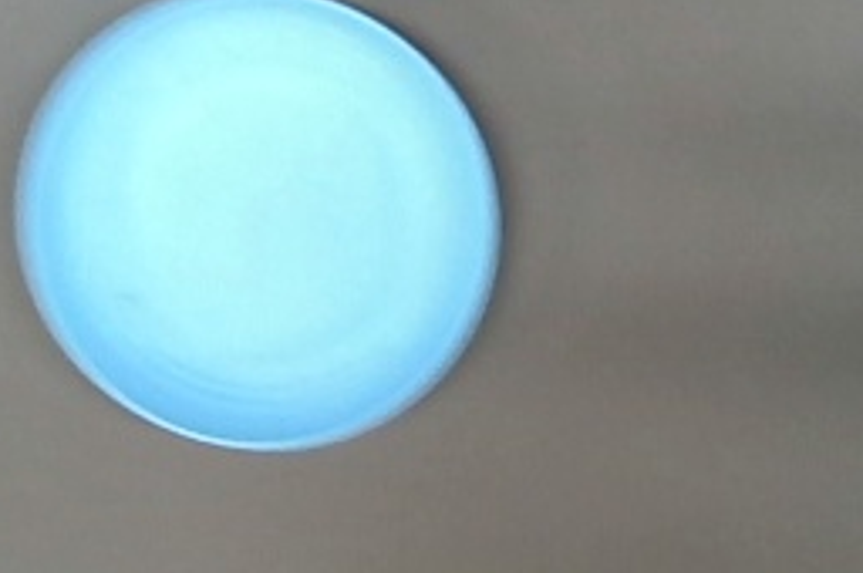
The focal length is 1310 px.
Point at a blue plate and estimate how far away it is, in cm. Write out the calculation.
Location: (257, 207)
Edges: (18, 219), (497, 219)
Size in pixels = 497 - 18 = 479 px
Physical size ~ 20.3 cm
Distance = focal length * physical size / size in pixels = 1310 * 20.3 / 479 = 55.5 cm
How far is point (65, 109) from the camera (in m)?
0.550
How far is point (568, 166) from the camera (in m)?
0.577
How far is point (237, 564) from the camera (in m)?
0.608
